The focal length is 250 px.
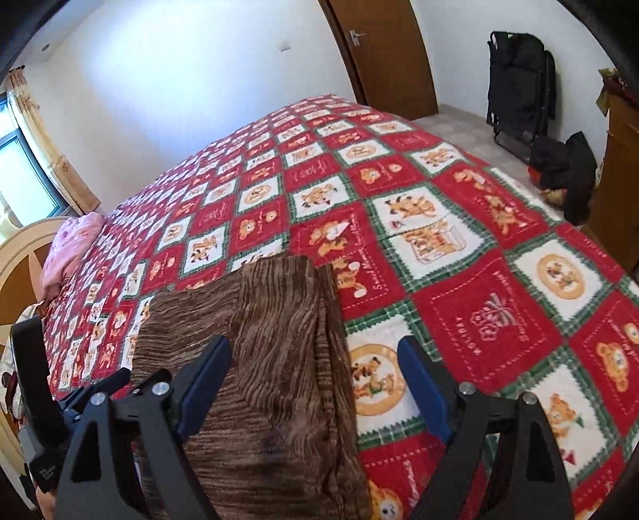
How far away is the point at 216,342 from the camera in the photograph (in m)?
0.10

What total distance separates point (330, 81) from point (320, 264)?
2194 millimetres

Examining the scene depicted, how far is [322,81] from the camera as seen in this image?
1.65 m

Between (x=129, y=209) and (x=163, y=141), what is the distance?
1.15 metres

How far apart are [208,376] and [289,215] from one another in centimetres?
27.0

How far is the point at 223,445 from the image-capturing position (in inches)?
5.04

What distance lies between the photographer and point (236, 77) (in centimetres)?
146.7

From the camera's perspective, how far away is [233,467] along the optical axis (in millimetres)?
117

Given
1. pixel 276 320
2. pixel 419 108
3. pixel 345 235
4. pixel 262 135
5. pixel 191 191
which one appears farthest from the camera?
pixel 419 108

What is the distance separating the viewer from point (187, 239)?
15.65 inches

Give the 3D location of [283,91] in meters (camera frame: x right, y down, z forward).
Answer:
(-0.249, -1.542, 1.649)

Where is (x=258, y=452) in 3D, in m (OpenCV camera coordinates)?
(-0.033, 0.109, 0.118)

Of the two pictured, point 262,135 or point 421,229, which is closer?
point 421,229

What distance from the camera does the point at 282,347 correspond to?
6.35 inches

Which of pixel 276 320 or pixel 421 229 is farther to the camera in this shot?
pixel 421 229

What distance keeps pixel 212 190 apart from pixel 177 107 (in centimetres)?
179.6

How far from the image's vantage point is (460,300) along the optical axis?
0.515 feet
